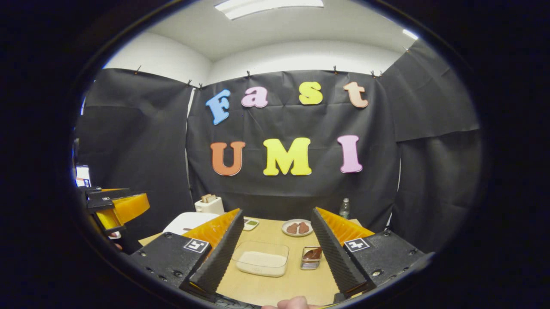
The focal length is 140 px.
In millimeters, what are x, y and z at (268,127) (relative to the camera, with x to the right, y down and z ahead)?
(-59, -270, 1046)

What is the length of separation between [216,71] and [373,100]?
1.910 metres

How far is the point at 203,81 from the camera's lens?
138.5 cm

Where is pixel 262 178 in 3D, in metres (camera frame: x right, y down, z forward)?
(-0.101, 0.177, 1.003)

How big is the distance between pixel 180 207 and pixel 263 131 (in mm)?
1019

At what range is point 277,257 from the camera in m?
0.450

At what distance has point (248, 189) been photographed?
1.005 meters

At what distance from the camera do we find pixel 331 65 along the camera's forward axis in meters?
1.046

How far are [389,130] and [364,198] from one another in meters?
0.667

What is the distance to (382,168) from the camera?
2.681 feet

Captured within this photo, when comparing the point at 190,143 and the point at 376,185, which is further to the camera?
the point at 190,143

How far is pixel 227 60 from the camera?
141.9 centimetres

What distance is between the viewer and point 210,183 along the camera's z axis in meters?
1.042

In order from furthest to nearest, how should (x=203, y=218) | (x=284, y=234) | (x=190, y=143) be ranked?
(x=190, y=143), (x=284, y=234), (x=203, y=218)

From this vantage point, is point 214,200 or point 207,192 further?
point 207,192

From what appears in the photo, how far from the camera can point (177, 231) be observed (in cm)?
33.0

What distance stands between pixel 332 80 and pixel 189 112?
137.9cm

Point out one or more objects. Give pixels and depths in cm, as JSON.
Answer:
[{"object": "small holder", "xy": [311, 257], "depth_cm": 36.0}]
